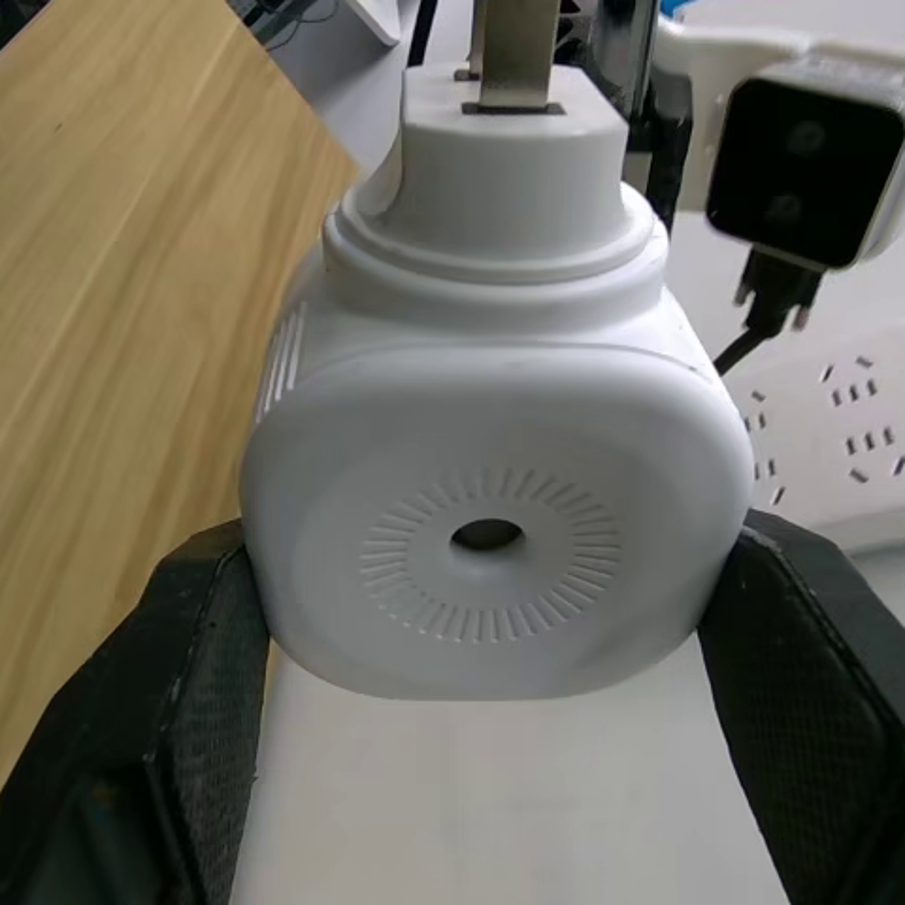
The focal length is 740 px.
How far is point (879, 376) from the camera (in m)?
0.303
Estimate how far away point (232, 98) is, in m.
0.559
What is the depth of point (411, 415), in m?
0.072
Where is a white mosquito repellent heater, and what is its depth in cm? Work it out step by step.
Location: (498, 476)
Edges: (263, 382), (719, 382)
Size in the image = 719 - 263 = 456 px
Actual size ≈ 4.7 cm
Depth = focal length × actual size / size in the image = 740 × 4.7 / 456 = 7.6 cm
